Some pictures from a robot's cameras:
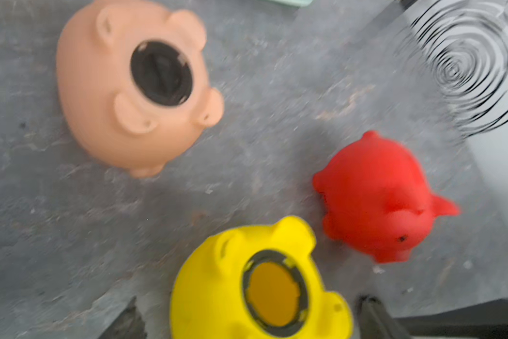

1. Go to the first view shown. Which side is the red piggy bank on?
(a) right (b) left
(a)
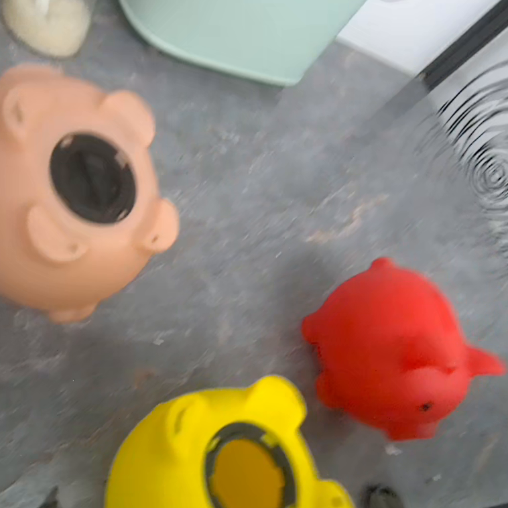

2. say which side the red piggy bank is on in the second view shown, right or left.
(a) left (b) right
(b)
